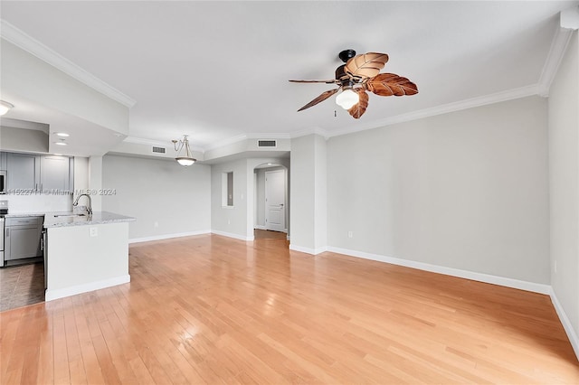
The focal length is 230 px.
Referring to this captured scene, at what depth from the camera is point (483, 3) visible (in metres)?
1.70

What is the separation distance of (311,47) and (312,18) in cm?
35

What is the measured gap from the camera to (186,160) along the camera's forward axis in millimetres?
5301

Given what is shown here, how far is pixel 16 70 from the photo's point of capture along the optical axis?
204 centimetres

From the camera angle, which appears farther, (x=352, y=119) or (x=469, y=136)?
(x=352, y=119)

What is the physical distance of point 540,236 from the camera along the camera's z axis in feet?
9.66

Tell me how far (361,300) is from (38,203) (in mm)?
6508

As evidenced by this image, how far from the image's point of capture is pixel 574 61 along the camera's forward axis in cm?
189

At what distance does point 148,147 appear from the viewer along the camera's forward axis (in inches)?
224

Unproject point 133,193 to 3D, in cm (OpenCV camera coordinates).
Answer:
(-409, 4, 610)

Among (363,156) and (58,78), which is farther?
(363,156)

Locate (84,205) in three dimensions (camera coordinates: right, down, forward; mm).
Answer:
(-4615, 295, 5250)

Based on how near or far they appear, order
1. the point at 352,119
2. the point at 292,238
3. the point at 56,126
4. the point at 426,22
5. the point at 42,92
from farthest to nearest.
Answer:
the point at 292,238
the point at 352,119
the point at 56,126
the point at 42,92
the point at 426,22

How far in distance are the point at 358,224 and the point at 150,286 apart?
3650 millimetres

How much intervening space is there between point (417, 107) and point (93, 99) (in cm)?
446

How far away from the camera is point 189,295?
116 inches

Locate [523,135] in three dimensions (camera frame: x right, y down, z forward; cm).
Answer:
(307, -75, 306)

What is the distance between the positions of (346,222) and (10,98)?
486 centimetres

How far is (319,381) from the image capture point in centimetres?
158

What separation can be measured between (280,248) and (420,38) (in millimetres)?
4616

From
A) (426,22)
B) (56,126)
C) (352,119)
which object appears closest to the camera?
(426,22)

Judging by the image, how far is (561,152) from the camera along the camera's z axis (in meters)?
2.31
